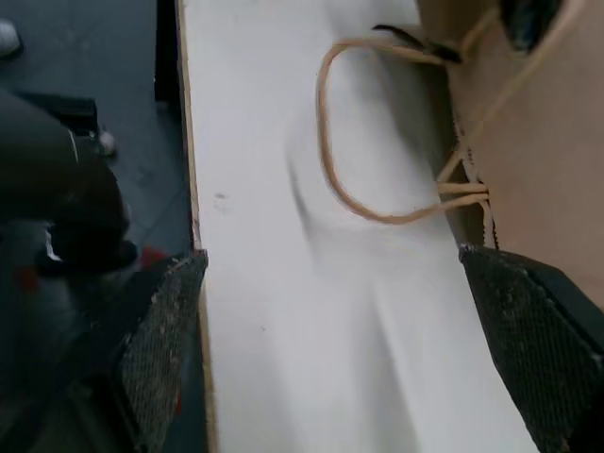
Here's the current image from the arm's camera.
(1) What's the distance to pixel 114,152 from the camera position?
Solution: 853 mm
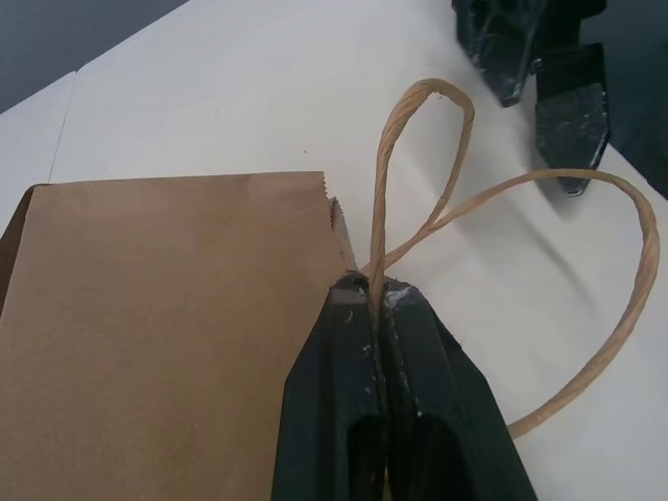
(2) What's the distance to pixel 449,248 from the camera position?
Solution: 188 mm
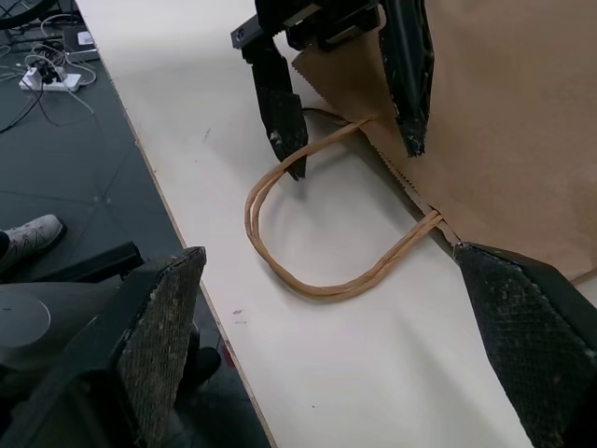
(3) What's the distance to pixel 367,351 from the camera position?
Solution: 169 mm
